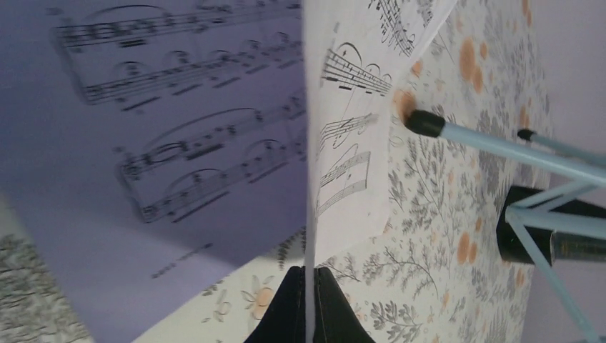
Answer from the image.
Camera-to-lavender page at pixel (143, 143) range? Answer in mm. Format: JSON
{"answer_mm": 118}
distance camera the white page at pixel (354, 157)
Answer in mm. Format: JSON
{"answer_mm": 201}
how far is the white page at pixel (354, 157) from the lavender page at pixel (143, 143) in real life
Answer in mm. Format: JSON
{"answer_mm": 126}
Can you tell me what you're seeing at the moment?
I see sheets of printed music on a floral-patterned surface, with a pale blue frame with black ends on the right and my dark gripper at the bottom edge.
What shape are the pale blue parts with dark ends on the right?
They are long, thin and straight like rods.
Depth estimate for the spot at pixel (181, 86), please. Answer in mm. Format: JSON
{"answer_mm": 126}
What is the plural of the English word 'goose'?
Geese
